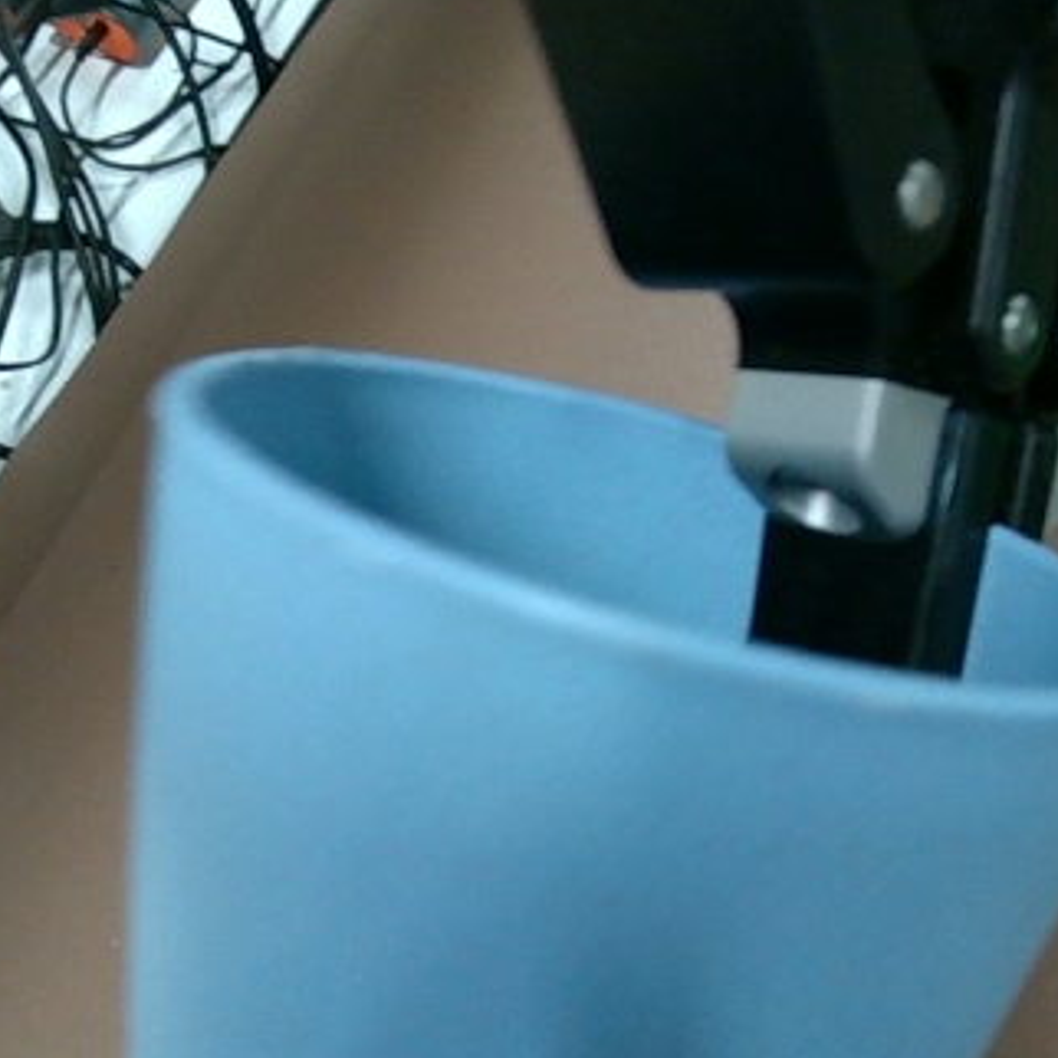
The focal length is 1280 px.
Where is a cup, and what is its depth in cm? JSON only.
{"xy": [586, 934], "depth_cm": 10.0}
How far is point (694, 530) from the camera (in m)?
0.169
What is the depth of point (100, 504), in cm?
56.6
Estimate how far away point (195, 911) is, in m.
0.113
